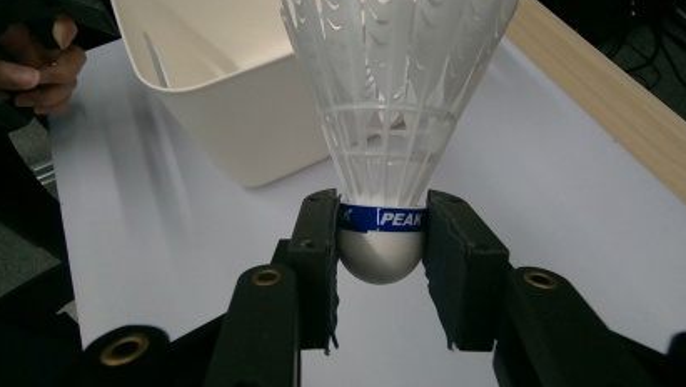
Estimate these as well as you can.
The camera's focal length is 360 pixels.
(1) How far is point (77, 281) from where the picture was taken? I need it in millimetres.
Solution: 321 mm
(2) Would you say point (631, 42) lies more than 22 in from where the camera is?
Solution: Yes
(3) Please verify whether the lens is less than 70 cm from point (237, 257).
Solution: Yes
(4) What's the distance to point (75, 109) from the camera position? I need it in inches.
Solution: 16.0 in
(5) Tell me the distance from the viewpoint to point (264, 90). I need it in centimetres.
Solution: 23.3 cm
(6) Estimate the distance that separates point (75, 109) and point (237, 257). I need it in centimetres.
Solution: 27.2 cm
